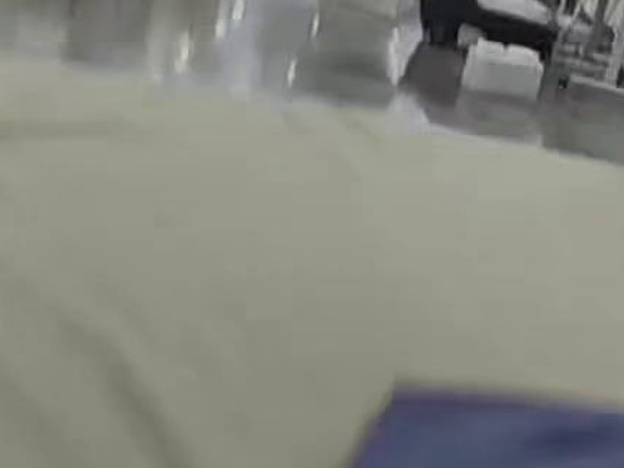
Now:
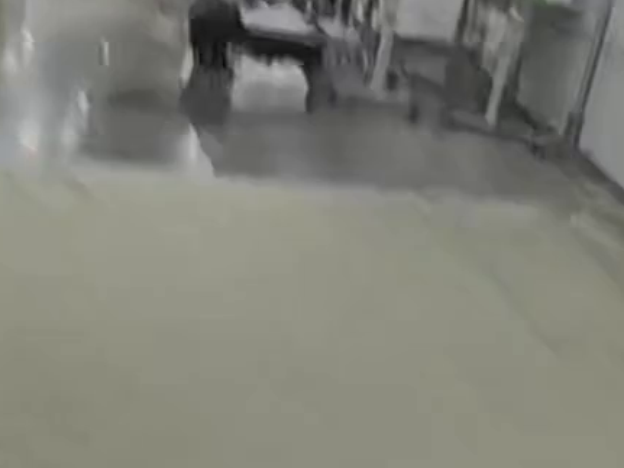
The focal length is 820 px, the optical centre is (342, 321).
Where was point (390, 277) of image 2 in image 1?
out of view
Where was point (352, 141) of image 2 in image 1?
[582, 132]
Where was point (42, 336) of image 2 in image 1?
[365, 286]
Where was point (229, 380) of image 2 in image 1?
[582, 361]
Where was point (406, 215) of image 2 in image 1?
out of view
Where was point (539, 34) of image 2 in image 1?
out of view
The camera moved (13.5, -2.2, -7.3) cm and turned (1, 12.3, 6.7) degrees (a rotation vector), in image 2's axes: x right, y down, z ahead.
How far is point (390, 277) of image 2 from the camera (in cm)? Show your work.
Match in image 1: out of view, so can't triangulate
Depth by eye ≈ 87.7 cm
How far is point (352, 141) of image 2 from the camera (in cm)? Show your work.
Match in image 1: (582, 132)
Lens distortion: too large to triangulate
Depth by eye ≈ 332.3 cm
